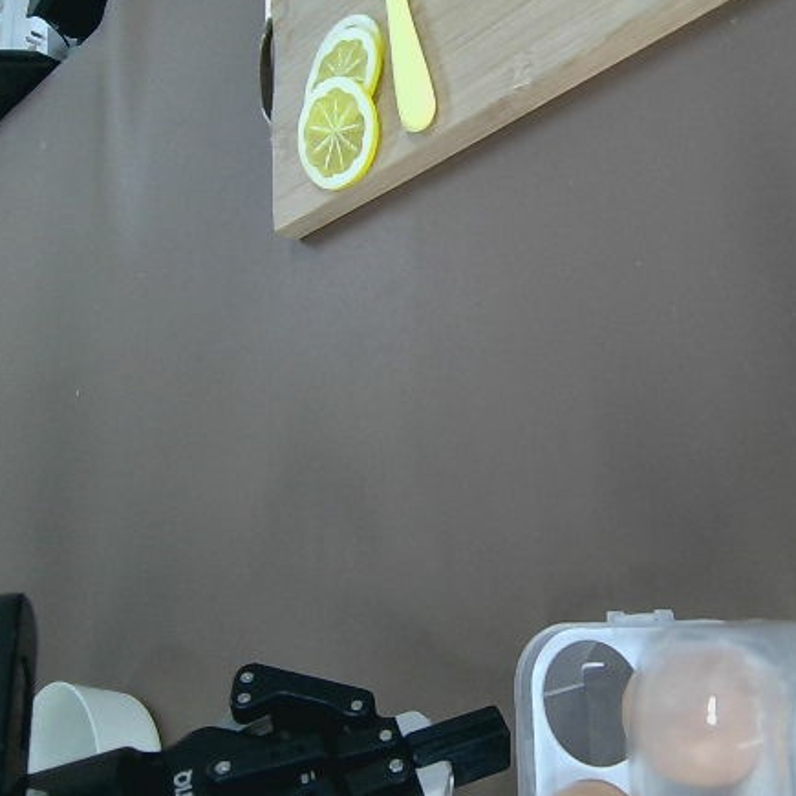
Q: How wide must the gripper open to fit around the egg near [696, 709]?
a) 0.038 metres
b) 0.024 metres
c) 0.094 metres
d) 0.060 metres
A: a
